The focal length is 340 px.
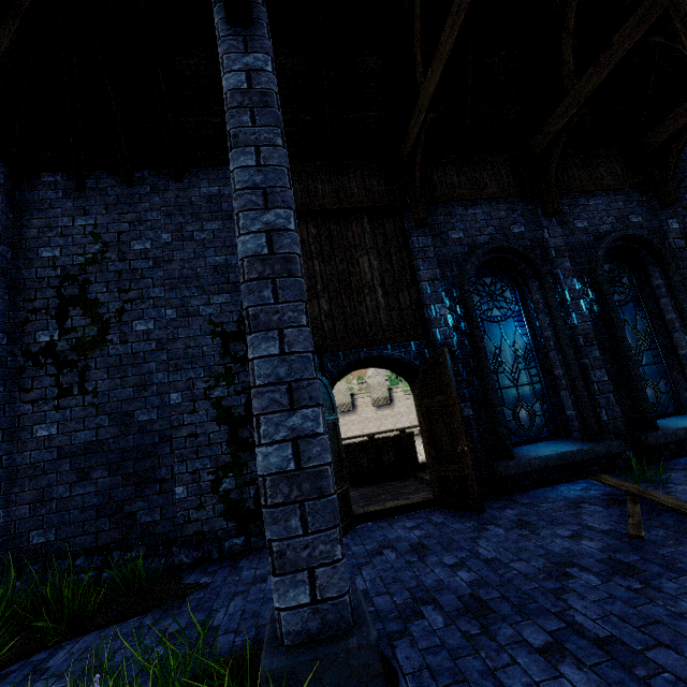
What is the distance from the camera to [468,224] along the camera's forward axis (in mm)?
7305

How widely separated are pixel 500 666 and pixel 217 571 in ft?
12.8

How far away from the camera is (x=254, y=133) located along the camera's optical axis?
9.44 feet

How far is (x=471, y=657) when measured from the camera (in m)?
2.43

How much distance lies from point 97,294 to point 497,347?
25.2 feet

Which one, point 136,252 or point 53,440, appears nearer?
point 53,440

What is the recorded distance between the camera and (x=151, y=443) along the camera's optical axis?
5.59 meters

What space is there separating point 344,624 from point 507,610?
166cm

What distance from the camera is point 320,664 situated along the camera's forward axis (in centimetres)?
198

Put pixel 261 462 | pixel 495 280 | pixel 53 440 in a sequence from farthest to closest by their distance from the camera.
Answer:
pixel 495 280
pixel 53 440
pixel 261 462

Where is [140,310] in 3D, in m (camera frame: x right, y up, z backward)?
(-3.59, 0.58, -6.06)

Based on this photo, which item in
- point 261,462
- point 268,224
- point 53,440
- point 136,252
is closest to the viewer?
point 261,462

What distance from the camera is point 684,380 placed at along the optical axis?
7387 millimetres

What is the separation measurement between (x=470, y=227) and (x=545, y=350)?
3.03 m

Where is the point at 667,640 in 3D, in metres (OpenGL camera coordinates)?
(2.16, -1.98, -2.29)

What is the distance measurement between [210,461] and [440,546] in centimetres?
369

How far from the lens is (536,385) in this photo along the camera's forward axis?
706 centimetres

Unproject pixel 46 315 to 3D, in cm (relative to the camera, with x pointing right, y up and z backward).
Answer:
(-506, 48, -585)

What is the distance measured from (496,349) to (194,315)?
235 inches

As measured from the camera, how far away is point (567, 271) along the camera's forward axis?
7.25 meters

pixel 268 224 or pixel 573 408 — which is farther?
pixel 573 408

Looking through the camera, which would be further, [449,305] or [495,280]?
[495,280]

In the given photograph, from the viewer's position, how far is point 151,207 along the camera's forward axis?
257 inches
